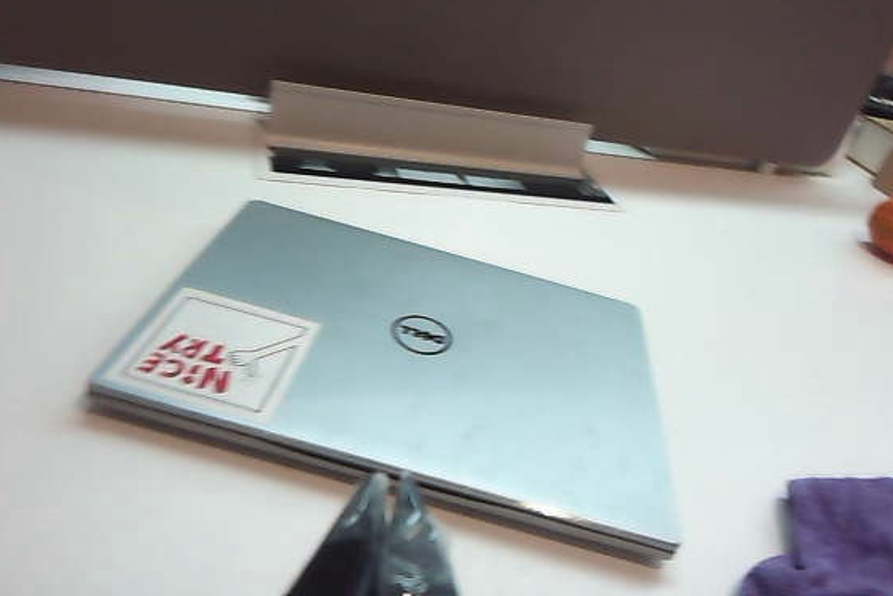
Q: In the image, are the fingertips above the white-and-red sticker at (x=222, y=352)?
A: No
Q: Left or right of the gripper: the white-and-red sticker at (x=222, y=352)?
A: Left
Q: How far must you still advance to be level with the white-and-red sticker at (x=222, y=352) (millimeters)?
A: 267 millimetres
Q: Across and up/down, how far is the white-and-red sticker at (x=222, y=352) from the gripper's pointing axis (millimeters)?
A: Left 132 millimetres; down 199 millimetres
